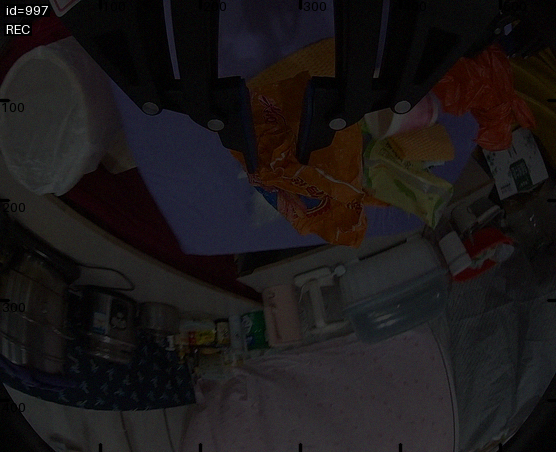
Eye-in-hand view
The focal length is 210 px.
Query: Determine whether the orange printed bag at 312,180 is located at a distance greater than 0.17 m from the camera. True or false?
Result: false
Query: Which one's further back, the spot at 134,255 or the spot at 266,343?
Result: spot at 266,343
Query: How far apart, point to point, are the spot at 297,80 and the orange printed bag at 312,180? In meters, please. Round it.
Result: 0.06
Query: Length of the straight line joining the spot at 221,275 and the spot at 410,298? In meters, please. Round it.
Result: 0.69
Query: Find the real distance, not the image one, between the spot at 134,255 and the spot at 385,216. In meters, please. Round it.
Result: 0.61
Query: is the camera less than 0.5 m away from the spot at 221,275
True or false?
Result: false
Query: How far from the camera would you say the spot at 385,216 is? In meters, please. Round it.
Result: 0.48
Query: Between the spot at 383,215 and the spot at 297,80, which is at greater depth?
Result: spot at 383,215
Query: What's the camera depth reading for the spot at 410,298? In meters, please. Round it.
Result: 0.59
